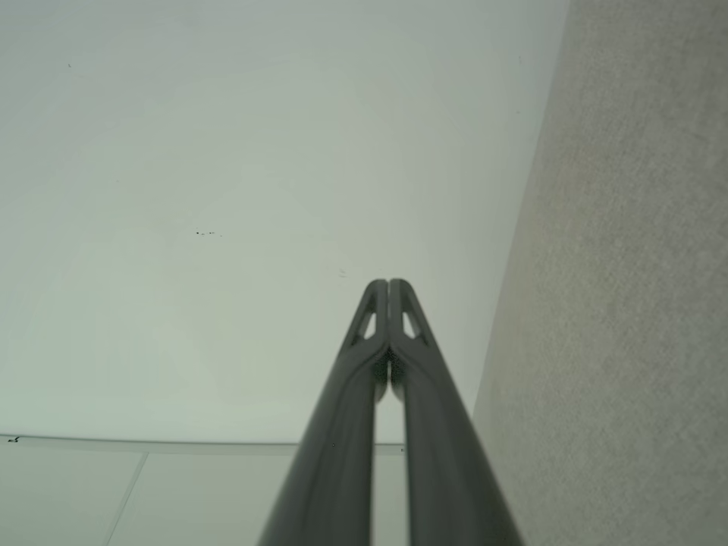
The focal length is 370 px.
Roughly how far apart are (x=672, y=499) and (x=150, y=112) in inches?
28.21

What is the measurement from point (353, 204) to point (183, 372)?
1.801 ft

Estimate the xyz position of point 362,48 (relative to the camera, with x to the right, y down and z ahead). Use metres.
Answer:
(-0.001, -0.311, 0.506)

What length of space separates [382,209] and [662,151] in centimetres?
48.5

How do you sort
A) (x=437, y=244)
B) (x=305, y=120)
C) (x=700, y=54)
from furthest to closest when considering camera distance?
(x=437, y=244)
(x=305, y=120)
(x=700, y=54)

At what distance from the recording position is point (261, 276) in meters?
0.686

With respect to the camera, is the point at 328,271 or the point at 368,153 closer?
the point at 368,153

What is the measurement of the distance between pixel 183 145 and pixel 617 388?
2.102 ft

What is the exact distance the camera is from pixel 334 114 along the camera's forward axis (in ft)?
1.832

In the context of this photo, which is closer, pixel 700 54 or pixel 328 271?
pixel 700 54

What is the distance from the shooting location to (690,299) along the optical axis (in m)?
0.154

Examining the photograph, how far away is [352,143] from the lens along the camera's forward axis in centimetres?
58.0

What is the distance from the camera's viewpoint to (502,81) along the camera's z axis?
0.514m

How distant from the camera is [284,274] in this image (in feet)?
2.239

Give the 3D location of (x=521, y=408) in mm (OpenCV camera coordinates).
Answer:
(155, 133, 354)

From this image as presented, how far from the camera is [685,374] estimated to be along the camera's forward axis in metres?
0.157

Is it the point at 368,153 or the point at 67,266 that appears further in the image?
the point at 67,266

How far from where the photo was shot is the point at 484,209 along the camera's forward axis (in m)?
0.628

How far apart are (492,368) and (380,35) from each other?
472 mm

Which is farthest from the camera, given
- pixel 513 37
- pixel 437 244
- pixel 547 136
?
pixel 437 244

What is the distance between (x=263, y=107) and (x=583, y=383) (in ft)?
1.785

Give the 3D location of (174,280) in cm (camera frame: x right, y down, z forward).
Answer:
(-34.9, 1.3, 69.8)

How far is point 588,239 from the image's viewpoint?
0.769 feet
